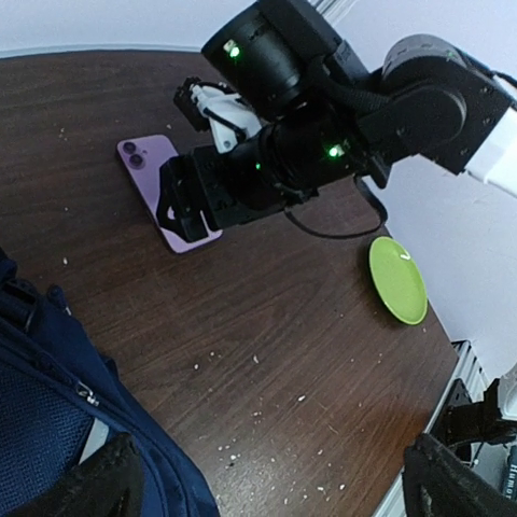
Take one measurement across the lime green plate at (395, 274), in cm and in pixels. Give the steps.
Real size ≈ 15.1 cm
Edges: (377, 238), (419, 322)
Size in pixels = √((419 - 377)² + (322 - 238)²) = 94 px
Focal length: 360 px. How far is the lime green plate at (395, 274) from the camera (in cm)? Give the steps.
Distance from the camera = focal length × real size / size in pixels = 360 × 15.1 / 94 = 57.8 cm
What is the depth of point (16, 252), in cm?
25.8
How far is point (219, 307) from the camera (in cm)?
36.1
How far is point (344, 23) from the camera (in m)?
0.59
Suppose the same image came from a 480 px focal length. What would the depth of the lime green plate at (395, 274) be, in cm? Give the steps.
Distance from the camera = focal length × real size / size in pixels = 480 × 15.1 / 94 = 77.1 cm
